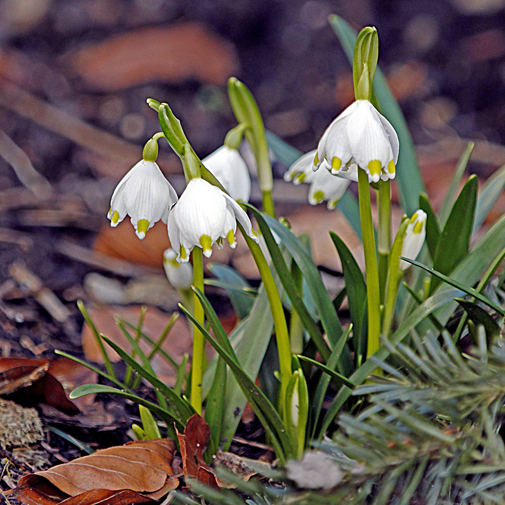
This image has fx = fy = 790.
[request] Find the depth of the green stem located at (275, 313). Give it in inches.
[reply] 8.1 inches.
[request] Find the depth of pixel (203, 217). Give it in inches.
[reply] 7.2 inches.
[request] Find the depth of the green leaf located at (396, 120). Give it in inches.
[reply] 10.9 inches.
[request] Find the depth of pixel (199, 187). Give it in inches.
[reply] 7.4 inches.
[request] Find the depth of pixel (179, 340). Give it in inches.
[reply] 12.2 inches.
